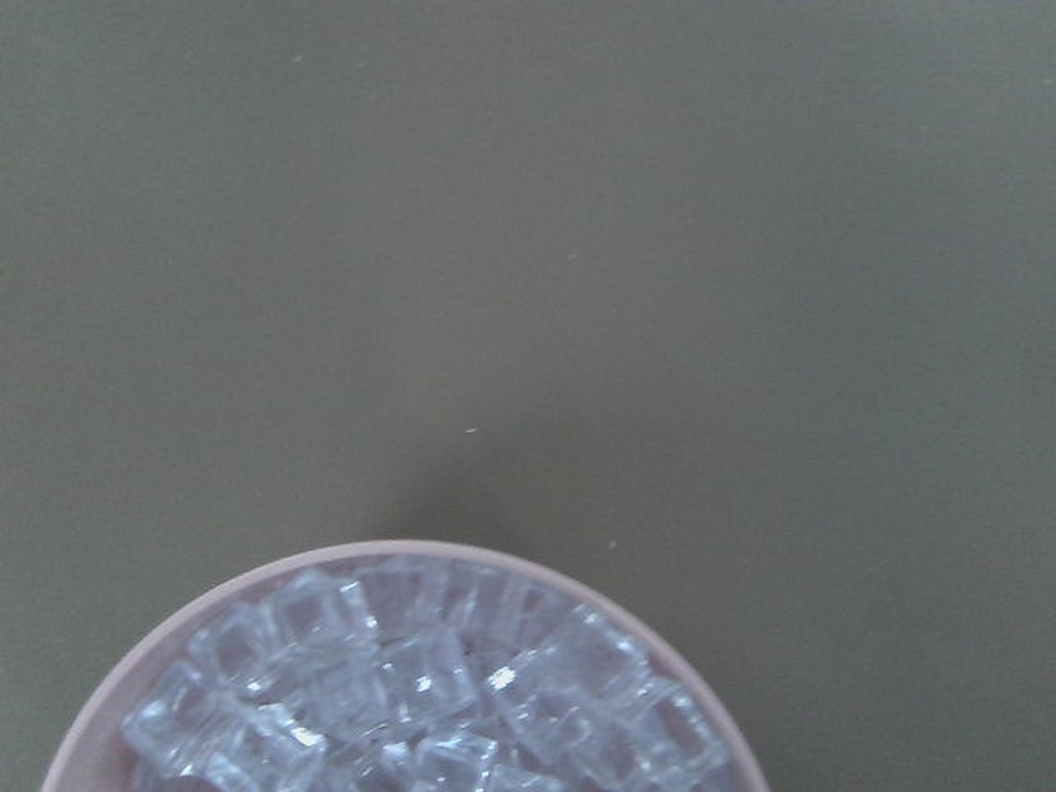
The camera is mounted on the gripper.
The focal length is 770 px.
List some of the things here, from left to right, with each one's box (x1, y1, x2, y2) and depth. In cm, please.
pink round bowl: [41, 540, 769, 792], 21.3 cm
clear plastic cube: [381, 630, 477, 724], 23.7 cm
clear plastic cube: [414, 731, 498, 792], 23.7 cm

